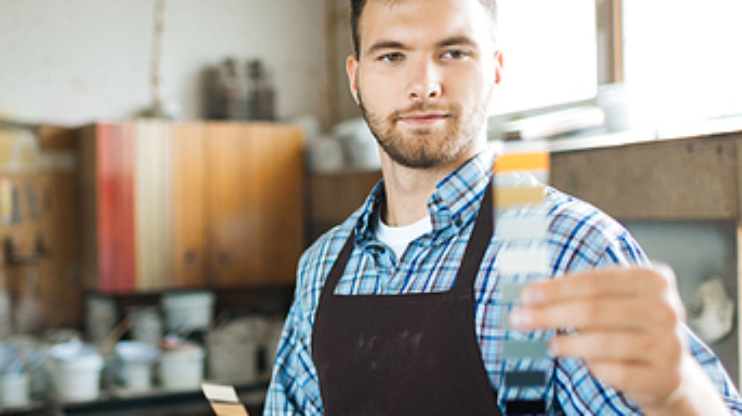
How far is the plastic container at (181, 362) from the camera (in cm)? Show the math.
Endpoints: (176, 340), (176, 391)
Real size ≈ 22.6 cm
Size in the image = 391 − 340 = 51 px
Focal length ≈ 820 px
Distance = focal length × real size / size in the image = 820 × 22.6 / 51 = 363.4 cm
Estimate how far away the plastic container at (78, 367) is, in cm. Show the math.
Endpoints: (75, 340), (75, 402)
Real size ≈ 25.9 cm
Size in the image = 402 − 340 = 62 px
Distance = focal length × real size / size in the image = 820 × 25.9 / 62 = 342.5 cm
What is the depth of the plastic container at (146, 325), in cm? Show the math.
Endpoints: (146, 305), (146, 343)
Real size ≈ 17.7 cm
Size in the image = 343 − 305 = 38 px
Distance = focal length × real size / size in the image = 820 × 17.7 / 38 = 381.9 cm
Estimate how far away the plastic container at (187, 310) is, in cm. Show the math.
Endpoints: (161, 308), (214, 308)
Real size ≈ 25.5 cm
Size in the image = 214 − 161 = 53 px
Distance = focal length × real size / size in the image = 820 × 25.5 / 53 = 394.5 cm
